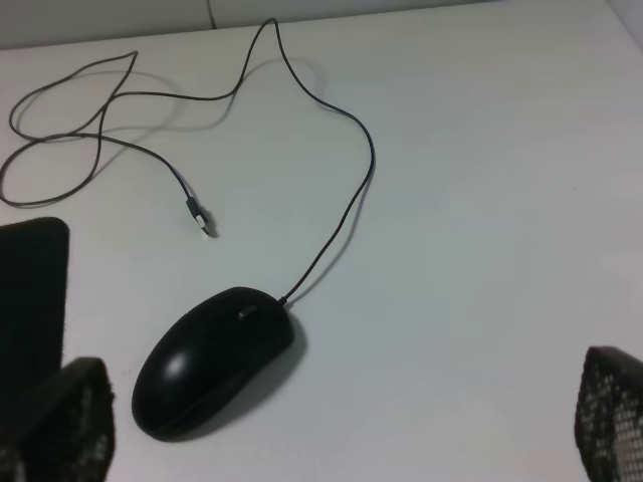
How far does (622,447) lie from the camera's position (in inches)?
4.16

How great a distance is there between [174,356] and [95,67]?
376 mm

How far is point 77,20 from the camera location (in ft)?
2.026

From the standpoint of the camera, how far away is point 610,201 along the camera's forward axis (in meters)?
0.484

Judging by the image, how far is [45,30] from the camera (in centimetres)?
62.1

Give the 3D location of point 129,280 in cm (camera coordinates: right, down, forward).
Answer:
(-14.3, 2.9, 45.3)

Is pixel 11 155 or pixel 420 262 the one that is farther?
pixel 11 155

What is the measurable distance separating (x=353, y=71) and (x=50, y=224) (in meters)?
0.308

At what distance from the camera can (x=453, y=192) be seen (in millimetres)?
495

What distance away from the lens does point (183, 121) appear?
1.846 ft

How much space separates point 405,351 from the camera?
407 mm

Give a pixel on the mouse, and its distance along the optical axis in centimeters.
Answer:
(213, 359), 36.7 centimeters

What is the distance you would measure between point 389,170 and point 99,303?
9.84 inches

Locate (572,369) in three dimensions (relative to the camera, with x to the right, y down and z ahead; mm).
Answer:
(159, 82, 396)

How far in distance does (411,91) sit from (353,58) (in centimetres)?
7.6

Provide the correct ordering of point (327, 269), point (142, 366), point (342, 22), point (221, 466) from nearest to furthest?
point (221, 466) < point (142, 366) < point (327, 269) < point (342, 22)

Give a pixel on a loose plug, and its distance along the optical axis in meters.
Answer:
[203, 222], 0.472 meters

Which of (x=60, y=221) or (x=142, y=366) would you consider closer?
(x=142, y=366)

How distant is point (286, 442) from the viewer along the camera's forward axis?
37.2cm
